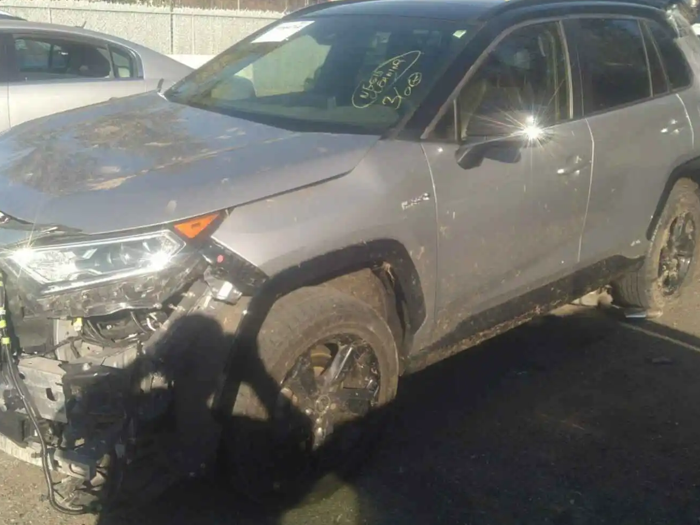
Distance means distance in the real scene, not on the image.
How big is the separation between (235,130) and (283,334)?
1008 millimetres

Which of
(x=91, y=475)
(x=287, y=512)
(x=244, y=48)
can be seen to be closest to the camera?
(x=91, y=475)

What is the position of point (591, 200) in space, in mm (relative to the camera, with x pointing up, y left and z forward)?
(314, -1226, 4130)

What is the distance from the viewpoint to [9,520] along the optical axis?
300cm

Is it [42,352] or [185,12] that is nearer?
[42,352]

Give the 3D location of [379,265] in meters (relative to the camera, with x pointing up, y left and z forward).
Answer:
(-0.01, -0.12, 3.17)

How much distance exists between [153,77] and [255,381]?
5.52 m

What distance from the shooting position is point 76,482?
2.60 m

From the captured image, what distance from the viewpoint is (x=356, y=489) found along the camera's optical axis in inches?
129

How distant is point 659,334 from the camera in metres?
5.04

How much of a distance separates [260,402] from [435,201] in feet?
3.60

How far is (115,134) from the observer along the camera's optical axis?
133 inches

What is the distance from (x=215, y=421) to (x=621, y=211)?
272cm

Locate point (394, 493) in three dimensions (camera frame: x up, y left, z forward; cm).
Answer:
(-93, -18, 327)

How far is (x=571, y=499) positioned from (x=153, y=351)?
184 cm

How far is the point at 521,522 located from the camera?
3.15m

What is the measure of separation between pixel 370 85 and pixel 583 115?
1.19 meters

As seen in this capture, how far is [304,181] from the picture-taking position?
2.91 meters

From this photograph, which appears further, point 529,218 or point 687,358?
point 687,358

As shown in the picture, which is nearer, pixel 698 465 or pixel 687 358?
pixel 698 465

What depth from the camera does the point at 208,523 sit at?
9.97 ft

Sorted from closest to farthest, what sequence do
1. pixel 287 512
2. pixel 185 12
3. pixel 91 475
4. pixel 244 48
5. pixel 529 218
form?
pixel 91 475, pixel 287 512, pixel 529 218, pixel 244 48, pixel 185 12

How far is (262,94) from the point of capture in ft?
13.0
